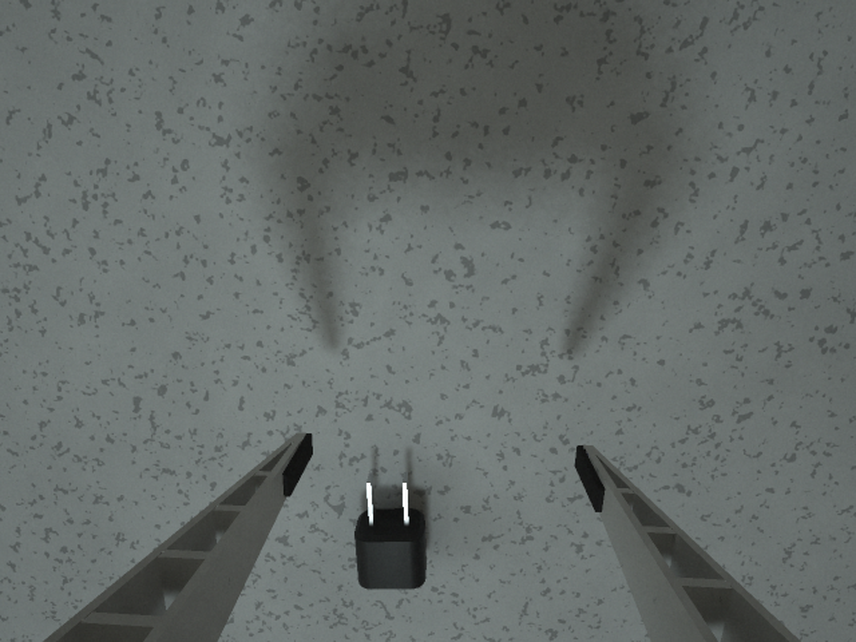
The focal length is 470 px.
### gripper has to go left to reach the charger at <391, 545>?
yes

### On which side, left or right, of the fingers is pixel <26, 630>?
Pretty sure it's left.

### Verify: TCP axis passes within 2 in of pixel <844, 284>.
no

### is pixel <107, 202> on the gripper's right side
no

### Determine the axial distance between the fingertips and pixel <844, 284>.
Around 3.8 cm to go.

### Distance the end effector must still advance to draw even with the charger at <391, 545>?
Around 1.7 cm forward.

